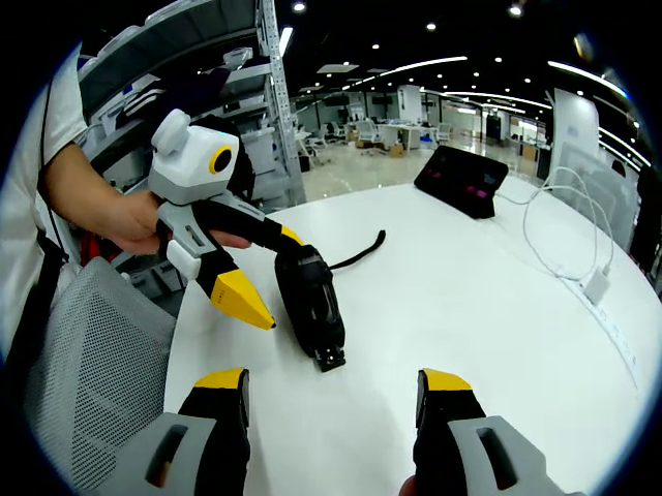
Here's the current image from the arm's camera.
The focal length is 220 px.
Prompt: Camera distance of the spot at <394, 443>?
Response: roughly 122 mm

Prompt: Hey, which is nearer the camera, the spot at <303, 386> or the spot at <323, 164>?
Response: the spot at <303, 386>

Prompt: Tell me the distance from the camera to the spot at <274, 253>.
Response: roughly 354 mm

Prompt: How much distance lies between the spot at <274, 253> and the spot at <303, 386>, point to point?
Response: roughly 232 mm

